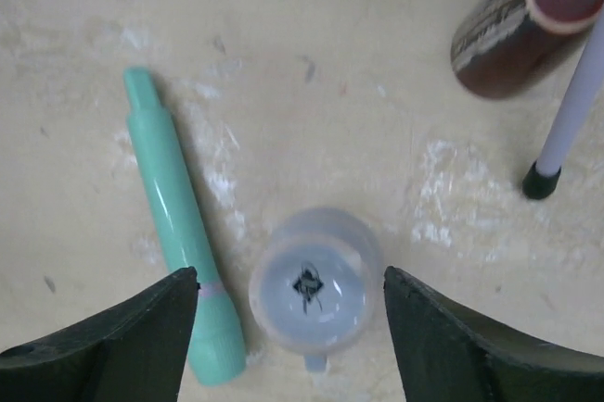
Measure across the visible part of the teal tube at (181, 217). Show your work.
Actual size ≈ 23.0 cm
Edges: (143, 68), (224, 382)
Apparent size = √((224 - 143)² + (382 - 68)²) = 324 px
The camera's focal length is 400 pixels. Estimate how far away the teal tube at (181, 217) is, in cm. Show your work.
Depth = focal length × actual size / apparent size = 400 × 23.0 / 324 = 28.4 cm
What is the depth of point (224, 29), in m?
0.298
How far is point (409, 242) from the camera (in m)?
0.293
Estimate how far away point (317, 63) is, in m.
0.292
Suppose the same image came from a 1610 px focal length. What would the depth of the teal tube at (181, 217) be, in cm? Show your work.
Depth = focal length × actual size / apparent size = 1610 × 23.0 / 324 = 114.3 cm
